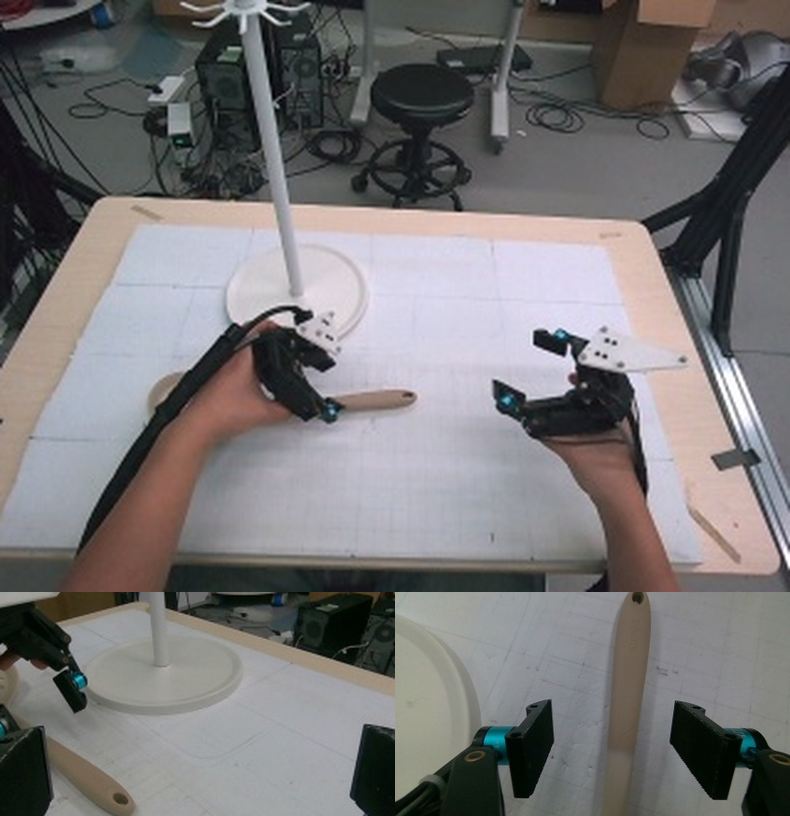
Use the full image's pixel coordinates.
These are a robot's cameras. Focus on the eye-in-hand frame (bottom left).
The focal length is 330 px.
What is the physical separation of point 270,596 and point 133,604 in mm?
2371

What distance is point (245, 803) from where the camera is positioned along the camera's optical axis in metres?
0.249

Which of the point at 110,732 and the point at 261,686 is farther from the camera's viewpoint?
the point at 261,686

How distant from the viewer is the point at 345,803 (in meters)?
0.247

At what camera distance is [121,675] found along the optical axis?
1.364 ft

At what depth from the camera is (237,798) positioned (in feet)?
0.829

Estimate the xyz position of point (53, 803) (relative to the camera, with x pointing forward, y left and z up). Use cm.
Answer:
(24.8, 11.6, -8.0)

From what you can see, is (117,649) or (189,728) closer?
(189,728)

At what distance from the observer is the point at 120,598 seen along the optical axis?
1.981m

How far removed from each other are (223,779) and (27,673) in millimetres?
339

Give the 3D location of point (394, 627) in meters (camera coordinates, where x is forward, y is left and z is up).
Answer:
(1.648, -0.912, 0.355)

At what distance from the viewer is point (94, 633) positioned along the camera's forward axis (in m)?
0.593

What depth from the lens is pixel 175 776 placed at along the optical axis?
0.274 meters

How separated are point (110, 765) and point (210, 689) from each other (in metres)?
0.150

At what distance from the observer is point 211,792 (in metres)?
0.258

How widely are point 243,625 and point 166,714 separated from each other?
2.242 meters

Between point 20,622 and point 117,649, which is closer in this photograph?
point 20,622
